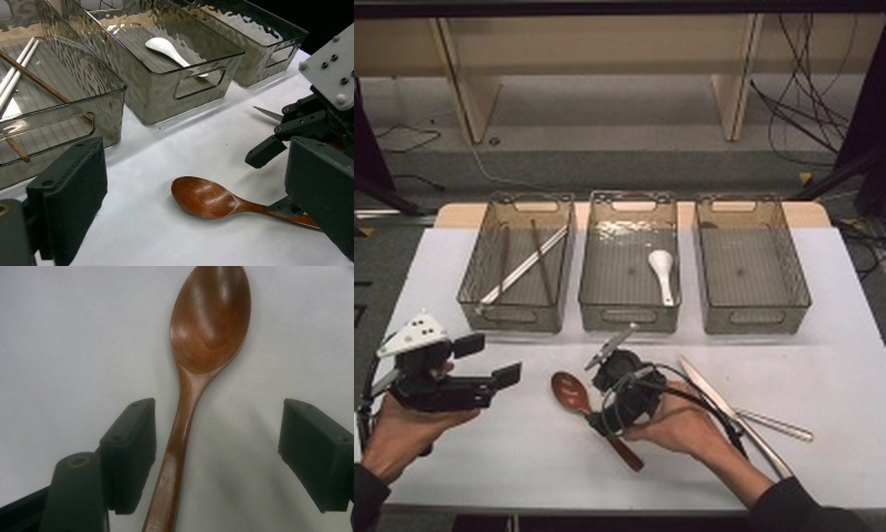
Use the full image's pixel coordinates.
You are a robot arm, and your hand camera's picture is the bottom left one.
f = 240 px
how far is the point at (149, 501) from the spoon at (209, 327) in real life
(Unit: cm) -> 9.2cm.
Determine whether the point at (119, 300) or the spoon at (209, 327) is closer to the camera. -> The spoon at (209, 327).
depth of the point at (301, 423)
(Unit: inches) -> 3.1in.
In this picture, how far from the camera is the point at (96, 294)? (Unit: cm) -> 15.5cm.
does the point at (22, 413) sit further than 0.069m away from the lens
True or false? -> True.
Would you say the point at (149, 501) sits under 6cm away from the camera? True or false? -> False.
